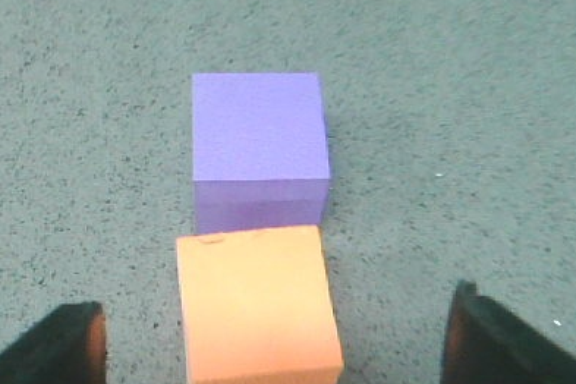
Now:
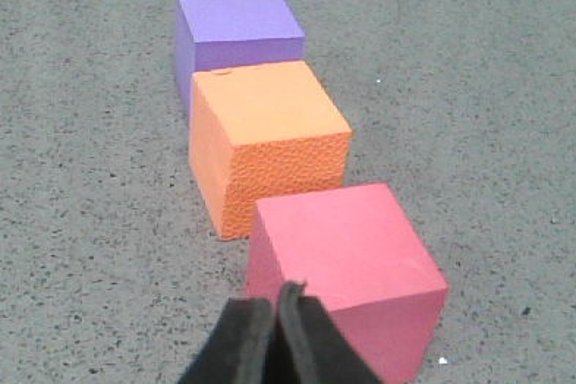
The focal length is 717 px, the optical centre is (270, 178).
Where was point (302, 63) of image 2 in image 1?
[314, 230]
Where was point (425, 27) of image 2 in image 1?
[524, 82]
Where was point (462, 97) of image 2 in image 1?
[538, 214]
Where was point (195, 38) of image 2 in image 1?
[195, 173]
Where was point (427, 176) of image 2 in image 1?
hidden
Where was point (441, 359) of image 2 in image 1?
out of view
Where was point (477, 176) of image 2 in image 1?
hidden
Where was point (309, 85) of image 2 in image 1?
[311, 277]
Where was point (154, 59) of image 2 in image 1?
[179, 115]
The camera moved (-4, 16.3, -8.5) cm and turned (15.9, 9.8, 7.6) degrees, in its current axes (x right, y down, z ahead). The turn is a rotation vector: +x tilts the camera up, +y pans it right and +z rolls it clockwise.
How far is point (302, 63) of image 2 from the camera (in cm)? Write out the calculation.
In image 1: (314, 230)
Lens distortion: small
Without the rotation = (314, 230) rotated by (-15.9, -9.8, -7.6) degrees = (210, 442)
Shift in y = 442 - 63 = 379 px
Pixels from centre = 442 - 178 = 264 px
Depth = (focal length · move down - pixels from centre · move ahead) / shift = (717 · 16.3 - 264 · (-8.5)) / 379 = (11687.1 - (-2244)) / 379 = 13931.1 / 379 = 36.8 cm
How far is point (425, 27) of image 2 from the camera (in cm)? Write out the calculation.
In image 1: (524, 82)
Lens distortion: small
Without the rotation = (524, 82) rotated by (-15.9, -9.8, -7.6) degrees = (391, 259)
Shift in y = 259 - 27 = 232 px
Pixels from centre = 259 - 178 = 81 px
Depth = (focal length · move down - pixels from centre · move ahead) / shift = (717 · 16.3 - 81 · (-8.5)) / 232 = (11687.1 - (-688.5)) / 232 = 12375.6 / 232 = 53.3 cm
